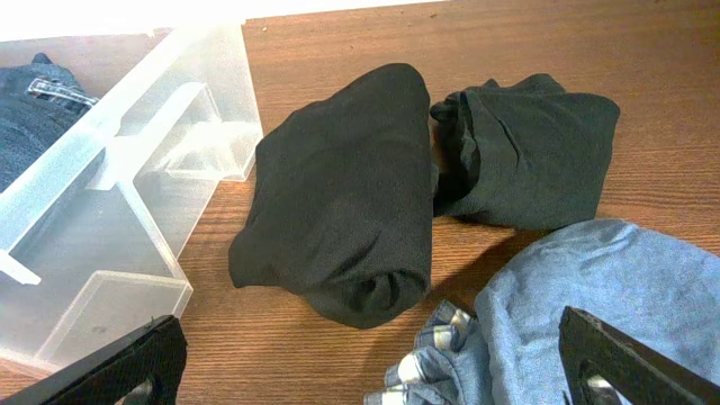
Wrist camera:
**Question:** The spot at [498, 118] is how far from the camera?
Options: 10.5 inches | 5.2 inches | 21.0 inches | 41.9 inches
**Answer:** 10.5 inches

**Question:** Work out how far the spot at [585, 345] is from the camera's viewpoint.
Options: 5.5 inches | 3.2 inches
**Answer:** 3.2 inches

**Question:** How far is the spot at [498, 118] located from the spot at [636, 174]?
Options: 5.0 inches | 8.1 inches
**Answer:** 5.0 inches

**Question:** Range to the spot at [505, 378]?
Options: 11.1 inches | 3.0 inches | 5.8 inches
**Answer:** 5.8 inches

